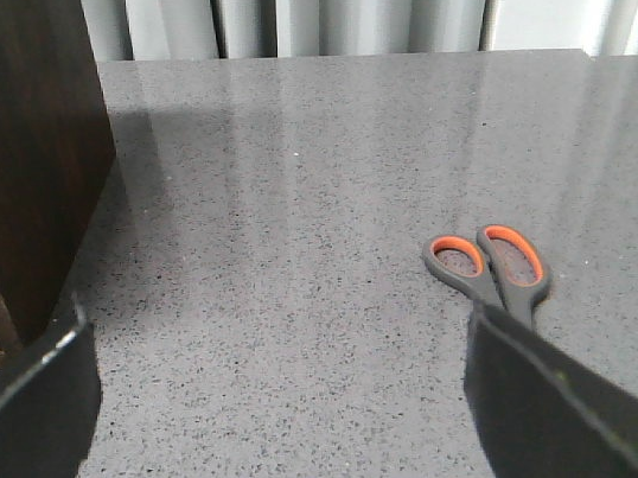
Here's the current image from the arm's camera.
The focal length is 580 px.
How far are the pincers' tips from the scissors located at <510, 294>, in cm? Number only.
29.0
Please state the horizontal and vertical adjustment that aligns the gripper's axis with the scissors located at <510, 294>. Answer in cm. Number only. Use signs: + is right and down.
[14.6, 11.8]
